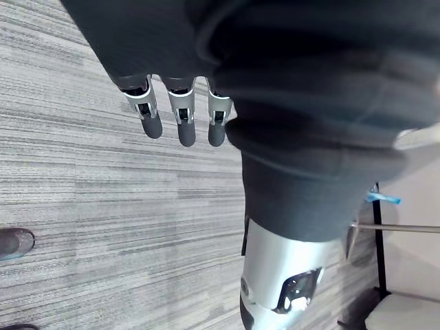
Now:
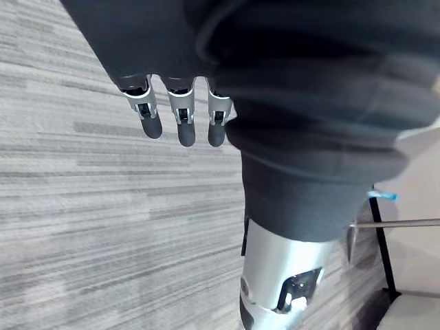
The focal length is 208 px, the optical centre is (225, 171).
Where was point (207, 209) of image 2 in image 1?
[226, 194]
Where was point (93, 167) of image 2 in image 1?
[135, 146]
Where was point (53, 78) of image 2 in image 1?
hidden
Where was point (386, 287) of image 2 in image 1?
[378, 286]
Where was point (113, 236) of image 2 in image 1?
[148, 208]
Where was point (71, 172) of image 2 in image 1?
[117, 148]
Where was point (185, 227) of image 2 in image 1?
[207, 208]
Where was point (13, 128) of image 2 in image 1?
[72, 104]
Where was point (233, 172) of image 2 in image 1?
hidden
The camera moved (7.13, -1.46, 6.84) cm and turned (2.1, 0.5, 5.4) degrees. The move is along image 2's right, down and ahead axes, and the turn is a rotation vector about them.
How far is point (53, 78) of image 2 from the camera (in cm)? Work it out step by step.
Match in image 1: hidden, so can't triangulate
Estimated depth: about 54.1 cm
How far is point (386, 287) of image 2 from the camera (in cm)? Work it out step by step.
Match in image 1: (378, 286)
Lens distortion: small
Corrected for the turn = (378, 286) rotated by (-2.1, -0.5, -5.4) degrees = (389, 280)
Parallax in y = 280 - 287 = -7 px, too small to triangulate
Estimated depth: about 162.6 cm
